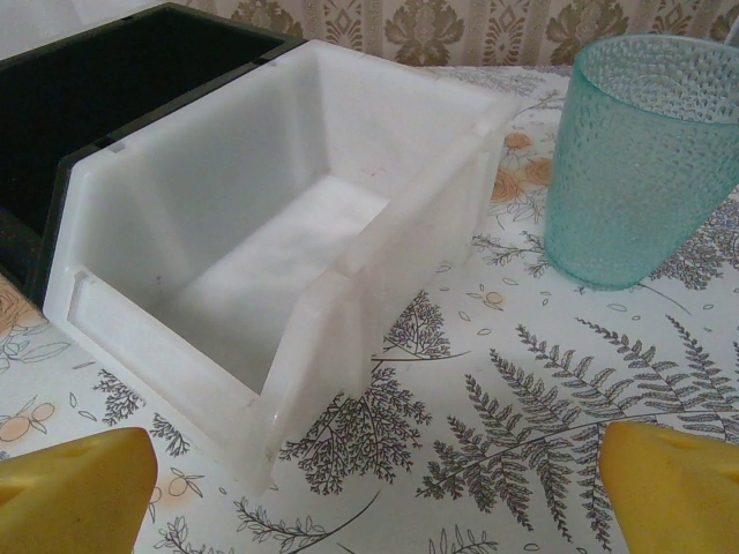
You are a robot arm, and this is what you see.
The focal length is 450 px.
- Suppose the pale blue cup gets bumped leftward in the photo. Does that move it toward the centre?
A) no
B) yes
- B) yes
- Would a person facing the camera need to reach to their right to get the pale blue cup?
A) yes
B) no
- B) no
